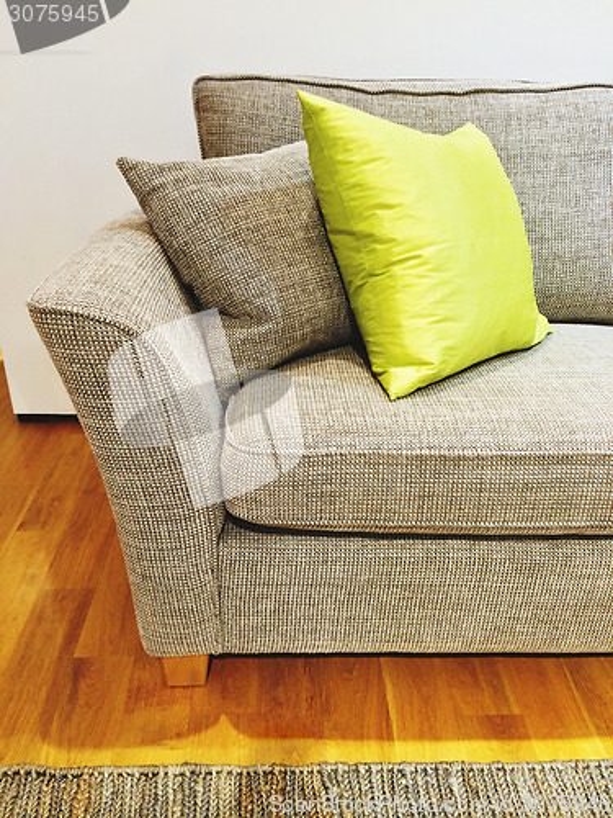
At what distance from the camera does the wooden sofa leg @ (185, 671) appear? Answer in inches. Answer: 63.1 in, roughly.
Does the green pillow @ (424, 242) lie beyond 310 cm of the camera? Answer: Nope.
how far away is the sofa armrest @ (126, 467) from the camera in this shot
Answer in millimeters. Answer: Maybe 1413 mm.
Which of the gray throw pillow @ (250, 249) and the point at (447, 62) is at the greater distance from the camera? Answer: The point at (447, 62) is the farther one.
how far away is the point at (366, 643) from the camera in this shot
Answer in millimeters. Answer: 1587 mm.
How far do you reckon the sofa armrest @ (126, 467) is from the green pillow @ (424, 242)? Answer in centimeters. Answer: Just about 56.6 cm.
